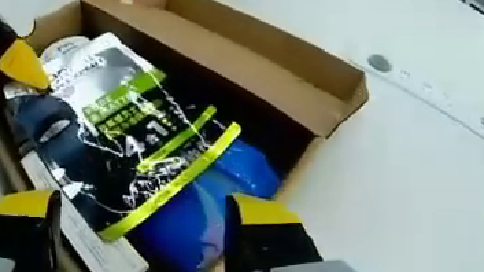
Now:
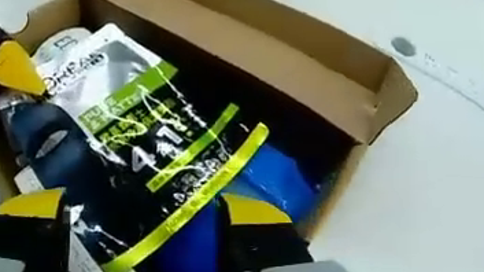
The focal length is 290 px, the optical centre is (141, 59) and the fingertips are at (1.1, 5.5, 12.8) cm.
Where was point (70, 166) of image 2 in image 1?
[71, 150]
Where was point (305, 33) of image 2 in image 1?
[283, 49]
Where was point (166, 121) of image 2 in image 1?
[155, 117]
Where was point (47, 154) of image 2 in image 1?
[50, 139]
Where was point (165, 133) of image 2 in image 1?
[153, 127]
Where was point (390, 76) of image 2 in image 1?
[359, 87]
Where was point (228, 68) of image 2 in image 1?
[212, 75]
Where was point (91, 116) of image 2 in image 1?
[90, 110]
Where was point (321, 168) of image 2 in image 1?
[287, 160]
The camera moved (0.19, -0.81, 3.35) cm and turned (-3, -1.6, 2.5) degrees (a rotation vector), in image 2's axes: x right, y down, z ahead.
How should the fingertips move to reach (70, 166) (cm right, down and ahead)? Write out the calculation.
Same point in image 1: (71, 150)
Lens distortion: too large to triangulate
Depth ~ 15.7 cm
Right of the camera ~ -4.1 cm
Down from the camera ~ 6.3 cm
Offset = (right, down, depth) - fingertips = (-4.1, 6.3, 15.7) - (1.1, 5.5, 12.8) = (-5.2, 0.8, 2.9) cm
Between the fingers? no
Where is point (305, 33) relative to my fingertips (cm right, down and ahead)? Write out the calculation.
Same point in image 1: (283, 49)
Lens distortion: too large to triangulate
Depth ~ 26.8 cm
Right of the camera ~ 17.1 cm
Down from the camera ~ -2.7 cm
Offset = (right, down, depth) - fingertips = (17.1, -2.7, 26.8) - (1.1, 5.5, 12.8) = (16.0, -8.2, 14.0) cm
Between the fingers? no
